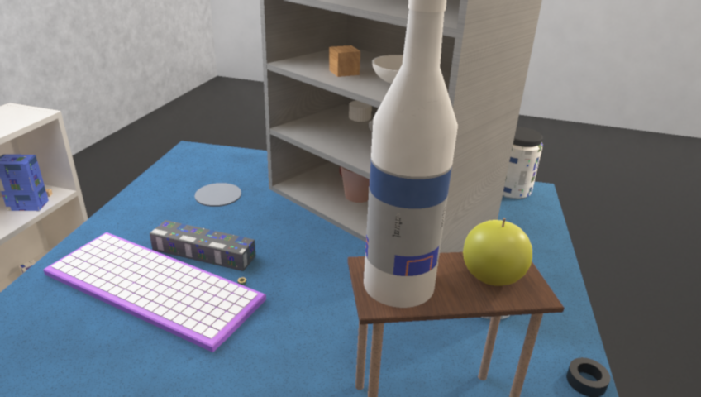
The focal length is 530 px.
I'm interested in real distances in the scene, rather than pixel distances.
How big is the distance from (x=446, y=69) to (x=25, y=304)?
82.8cm

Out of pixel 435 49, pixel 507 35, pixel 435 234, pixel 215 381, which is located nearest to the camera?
pixel 435 49

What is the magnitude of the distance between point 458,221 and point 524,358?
358 millimetres

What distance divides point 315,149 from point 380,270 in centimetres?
52.4

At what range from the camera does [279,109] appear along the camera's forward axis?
1.092 metres

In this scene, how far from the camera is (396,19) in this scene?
2.548 ft

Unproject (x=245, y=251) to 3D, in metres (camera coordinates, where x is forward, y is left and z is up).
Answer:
(0.905, 0.180, -0.090)

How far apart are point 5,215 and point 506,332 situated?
1.487m

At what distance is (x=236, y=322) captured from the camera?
0.785 meters

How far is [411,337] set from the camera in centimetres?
78.8

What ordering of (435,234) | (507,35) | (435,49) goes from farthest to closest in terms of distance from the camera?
1. (507,35)
2. (435,234)
3. (435,49)

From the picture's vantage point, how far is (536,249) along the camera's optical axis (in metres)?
1.001

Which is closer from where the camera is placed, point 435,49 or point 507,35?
point 435,49

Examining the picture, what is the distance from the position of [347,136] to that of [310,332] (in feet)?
1.417

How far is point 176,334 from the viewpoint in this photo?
77.1cm

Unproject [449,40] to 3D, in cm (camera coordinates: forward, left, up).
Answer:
(98.4, -18.5, 29.5)

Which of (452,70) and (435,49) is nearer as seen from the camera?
(435,49)

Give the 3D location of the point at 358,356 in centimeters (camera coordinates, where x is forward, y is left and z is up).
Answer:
(67.3, -1.0, -20.2)

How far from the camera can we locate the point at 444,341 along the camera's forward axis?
2.573 feet

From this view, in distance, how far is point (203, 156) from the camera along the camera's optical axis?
1.301 metres

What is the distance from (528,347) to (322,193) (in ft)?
2.104

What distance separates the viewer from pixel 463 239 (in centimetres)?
96.0
